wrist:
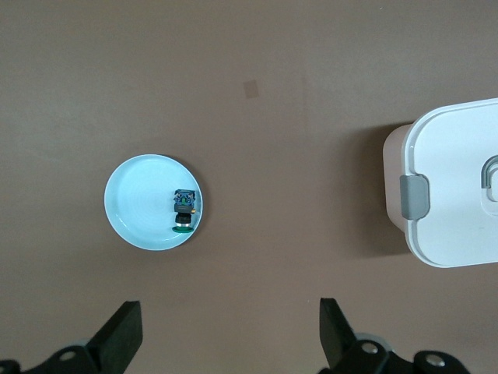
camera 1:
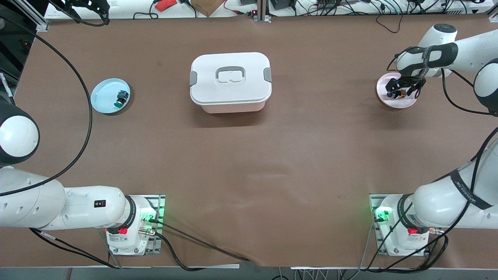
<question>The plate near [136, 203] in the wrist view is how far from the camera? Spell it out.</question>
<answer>Five hundred eighty millimetres.</answer>
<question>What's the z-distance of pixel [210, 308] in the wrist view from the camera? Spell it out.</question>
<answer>Six hundred twenty millimetres.</answer>
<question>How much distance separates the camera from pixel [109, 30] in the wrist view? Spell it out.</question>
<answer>Five hundred thirty millimetres.</answer>
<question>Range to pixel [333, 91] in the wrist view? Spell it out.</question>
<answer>Five hundred forty-six millimetres.</answer>
